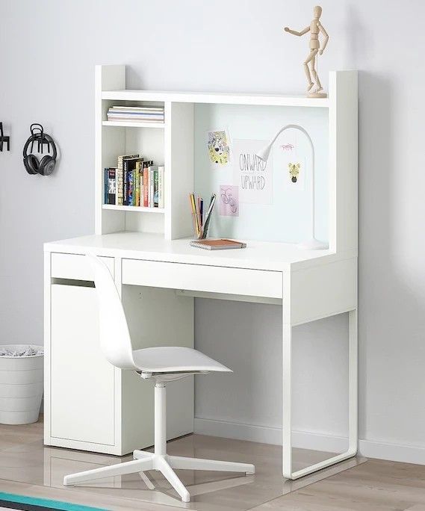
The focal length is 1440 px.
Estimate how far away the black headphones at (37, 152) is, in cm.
625.7
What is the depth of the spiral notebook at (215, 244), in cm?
541.4
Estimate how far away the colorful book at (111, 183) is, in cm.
587.0
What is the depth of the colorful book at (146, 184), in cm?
580.1
